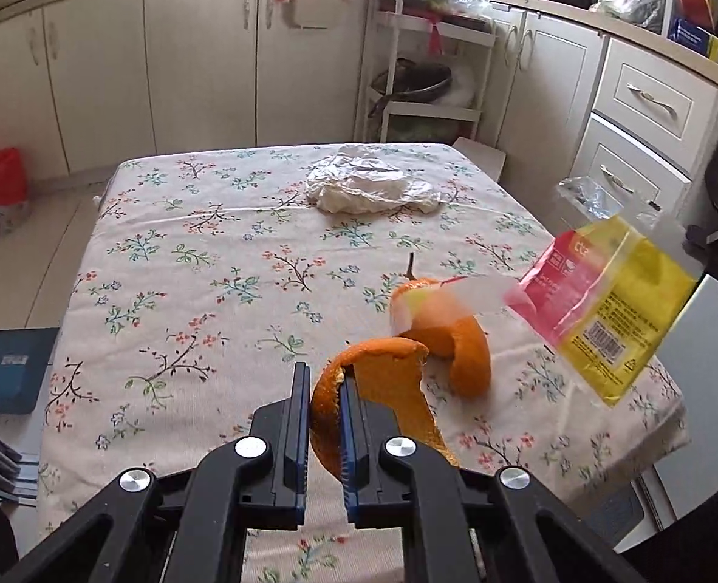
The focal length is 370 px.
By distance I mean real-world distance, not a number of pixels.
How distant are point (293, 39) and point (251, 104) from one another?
274 mm

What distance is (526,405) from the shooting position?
23.6 centimetres

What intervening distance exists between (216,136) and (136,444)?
1.25 meters

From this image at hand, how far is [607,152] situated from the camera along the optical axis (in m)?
0.73

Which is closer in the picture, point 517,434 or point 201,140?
point 517,434

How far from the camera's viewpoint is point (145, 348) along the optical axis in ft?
0.74

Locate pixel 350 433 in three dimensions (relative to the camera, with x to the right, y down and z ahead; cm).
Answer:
(-0.1, 3.5, 8.7)

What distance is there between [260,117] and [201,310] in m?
1.14

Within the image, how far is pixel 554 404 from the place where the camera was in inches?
9.30

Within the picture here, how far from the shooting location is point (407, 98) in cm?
103.4

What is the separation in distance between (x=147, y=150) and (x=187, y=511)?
1399mm

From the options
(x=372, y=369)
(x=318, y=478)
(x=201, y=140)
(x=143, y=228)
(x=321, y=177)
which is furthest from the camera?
(x=201, y=140)

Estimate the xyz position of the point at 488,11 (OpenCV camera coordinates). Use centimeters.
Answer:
(46.1, -91.1, 92.8)

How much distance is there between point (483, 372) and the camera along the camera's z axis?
0.771 ft

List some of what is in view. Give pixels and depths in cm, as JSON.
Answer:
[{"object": "crumpled white plastic bag", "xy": [369, 184], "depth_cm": 40.2}, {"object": "worktop", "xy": [198, 273], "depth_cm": 28.7}]

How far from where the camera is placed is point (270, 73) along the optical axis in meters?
1.08

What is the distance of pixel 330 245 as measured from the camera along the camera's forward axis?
0.34 m

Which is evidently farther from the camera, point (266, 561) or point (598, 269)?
point (598, 269)
